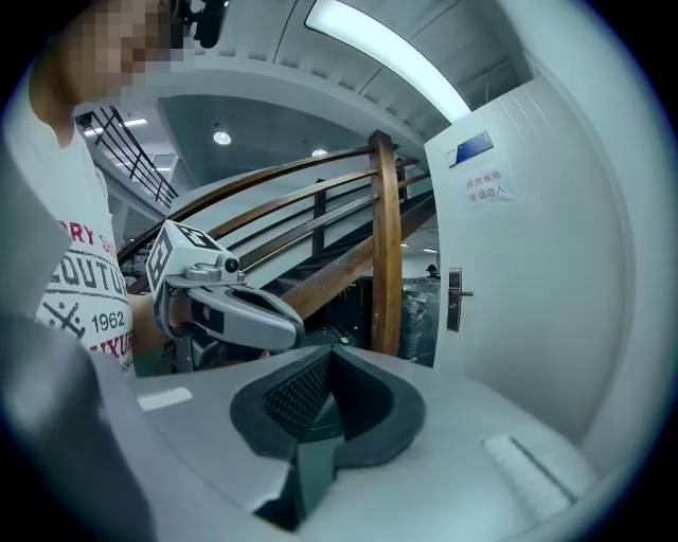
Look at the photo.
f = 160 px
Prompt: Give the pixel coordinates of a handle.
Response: (457,300)

